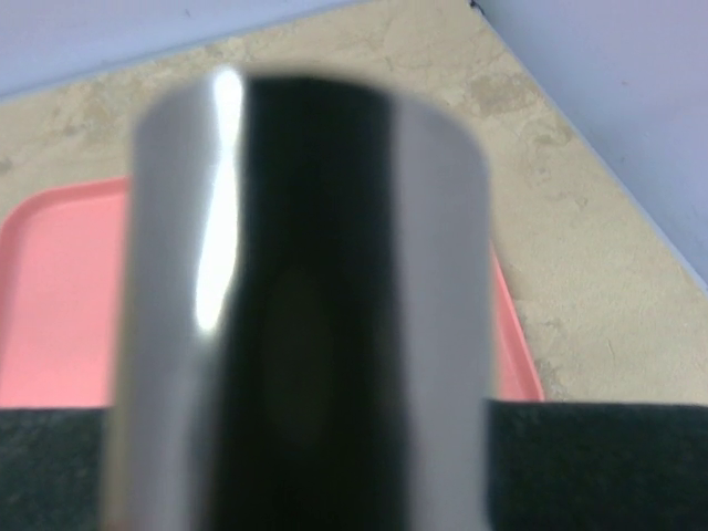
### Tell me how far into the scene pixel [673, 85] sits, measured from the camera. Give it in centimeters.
30.7cm

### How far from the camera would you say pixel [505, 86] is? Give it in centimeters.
37.1cm

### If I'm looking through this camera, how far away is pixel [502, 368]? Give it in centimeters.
25.9cm

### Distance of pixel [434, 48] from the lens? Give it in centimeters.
39.6cm

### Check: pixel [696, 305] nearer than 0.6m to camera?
yes

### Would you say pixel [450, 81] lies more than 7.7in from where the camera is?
yes

